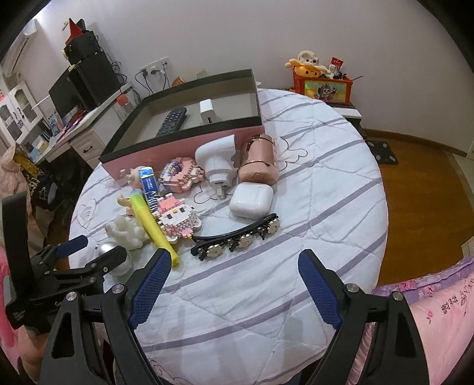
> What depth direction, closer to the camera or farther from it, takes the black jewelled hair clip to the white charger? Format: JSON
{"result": "farther"}
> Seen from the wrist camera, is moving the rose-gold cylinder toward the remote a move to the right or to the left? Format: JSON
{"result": "left"}
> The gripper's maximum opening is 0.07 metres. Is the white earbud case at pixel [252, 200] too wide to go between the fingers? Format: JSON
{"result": false}
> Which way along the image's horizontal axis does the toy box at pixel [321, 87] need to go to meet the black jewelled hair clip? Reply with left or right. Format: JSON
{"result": "left"}
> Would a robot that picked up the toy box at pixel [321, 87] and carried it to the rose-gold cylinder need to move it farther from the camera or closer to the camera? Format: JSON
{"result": "closer"}
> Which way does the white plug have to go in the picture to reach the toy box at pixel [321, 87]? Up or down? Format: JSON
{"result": "up"}
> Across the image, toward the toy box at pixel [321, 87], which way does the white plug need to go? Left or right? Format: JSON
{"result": "right"}
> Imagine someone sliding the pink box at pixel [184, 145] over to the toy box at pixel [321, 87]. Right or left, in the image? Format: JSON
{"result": "right"}
